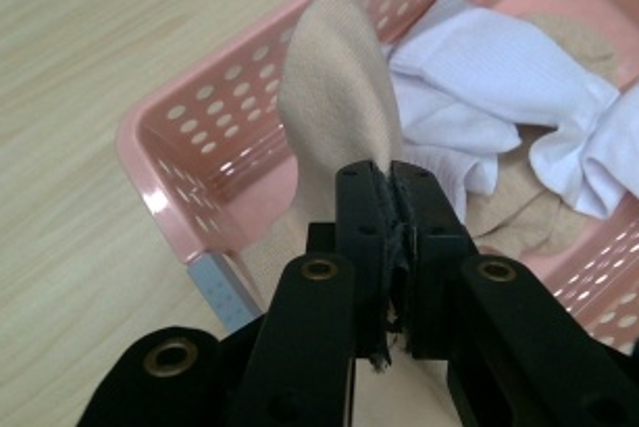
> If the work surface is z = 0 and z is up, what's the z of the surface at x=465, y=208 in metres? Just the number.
0.031
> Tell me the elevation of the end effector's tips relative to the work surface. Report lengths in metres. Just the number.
0.144
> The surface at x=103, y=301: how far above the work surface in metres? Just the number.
0.000
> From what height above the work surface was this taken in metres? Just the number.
0.257
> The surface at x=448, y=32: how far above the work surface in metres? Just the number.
0.025
